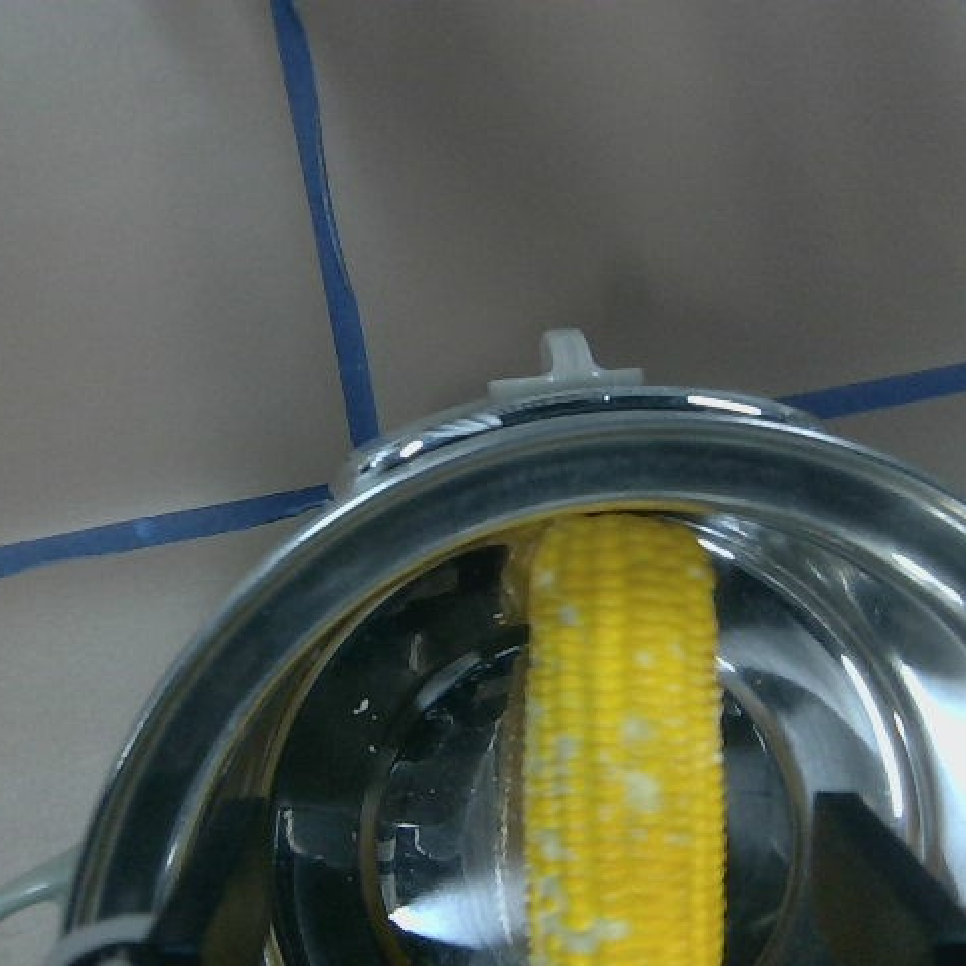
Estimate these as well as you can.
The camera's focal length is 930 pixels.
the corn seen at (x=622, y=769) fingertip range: 8.1 cm
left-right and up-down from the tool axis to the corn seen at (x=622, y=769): right: 2.9 cm, down: 2.2 cm
